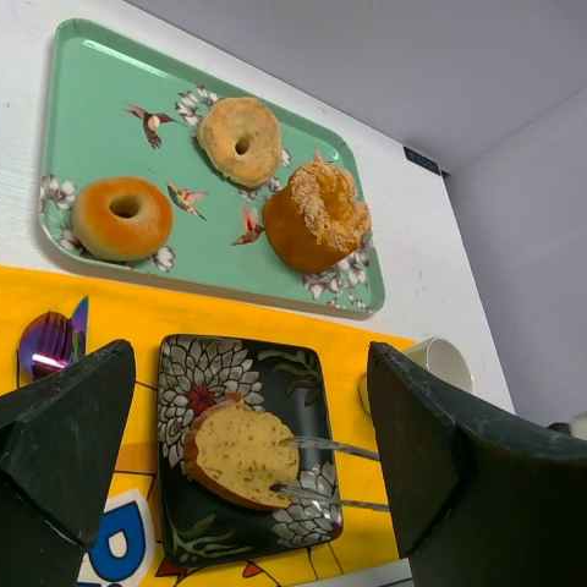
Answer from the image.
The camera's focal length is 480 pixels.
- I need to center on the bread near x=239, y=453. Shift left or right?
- left
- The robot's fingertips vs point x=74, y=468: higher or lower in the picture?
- higher
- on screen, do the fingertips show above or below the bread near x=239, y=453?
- above
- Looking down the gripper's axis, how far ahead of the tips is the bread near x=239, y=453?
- roughly 80mm
